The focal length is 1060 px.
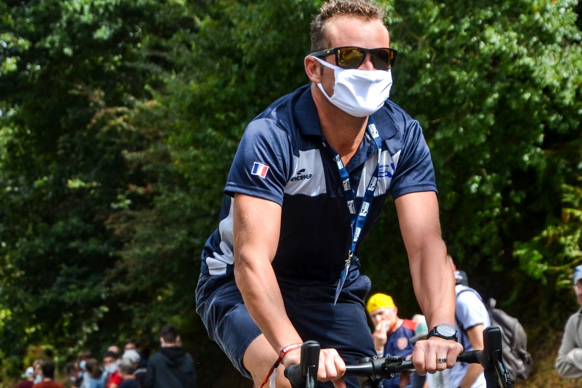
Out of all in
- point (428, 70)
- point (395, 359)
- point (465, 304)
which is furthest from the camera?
point (428, 70)

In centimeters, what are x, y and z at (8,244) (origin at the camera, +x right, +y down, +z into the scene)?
(-703, 127, 2621)

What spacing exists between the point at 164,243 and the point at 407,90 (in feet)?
25.5

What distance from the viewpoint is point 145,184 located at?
82.0 feet

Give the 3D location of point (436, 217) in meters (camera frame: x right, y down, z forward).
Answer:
(0.57, 0.09, 4.22)

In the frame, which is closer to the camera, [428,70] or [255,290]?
[255,290]

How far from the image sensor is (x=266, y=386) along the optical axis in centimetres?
407

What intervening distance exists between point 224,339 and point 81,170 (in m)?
21.6

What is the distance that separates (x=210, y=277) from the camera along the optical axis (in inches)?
179

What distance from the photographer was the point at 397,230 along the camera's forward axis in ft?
51.9

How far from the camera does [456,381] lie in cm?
848

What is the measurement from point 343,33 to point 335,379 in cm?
147

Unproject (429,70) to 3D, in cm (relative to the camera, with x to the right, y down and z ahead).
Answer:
(167, -149, 1296)

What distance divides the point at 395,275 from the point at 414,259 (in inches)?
473

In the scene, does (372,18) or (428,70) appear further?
(428,70)

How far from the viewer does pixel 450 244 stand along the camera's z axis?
14.5m

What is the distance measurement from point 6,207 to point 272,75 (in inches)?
507

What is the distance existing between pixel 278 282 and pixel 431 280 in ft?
2.33

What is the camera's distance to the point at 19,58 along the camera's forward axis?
24298 millimetres

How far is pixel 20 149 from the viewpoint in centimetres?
2860

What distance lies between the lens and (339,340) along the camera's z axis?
4.36 meters

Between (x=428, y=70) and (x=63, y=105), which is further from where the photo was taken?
(x=63, y=105)

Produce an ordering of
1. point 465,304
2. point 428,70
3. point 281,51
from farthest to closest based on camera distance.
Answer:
1. point 281,51
2. point 428,70
3. point 465,304
